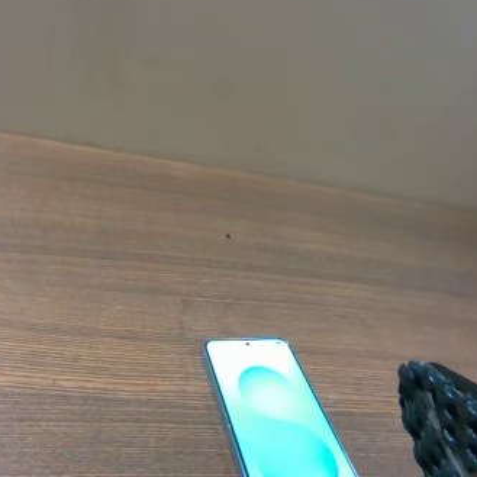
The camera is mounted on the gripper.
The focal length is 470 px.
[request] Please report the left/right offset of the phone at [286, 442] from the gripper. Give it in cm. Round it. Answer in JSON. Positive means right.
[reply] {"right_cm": 6}
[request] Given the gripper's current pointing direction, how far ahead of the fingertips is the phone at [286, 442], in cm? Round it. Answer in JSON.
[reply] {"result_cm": 12}
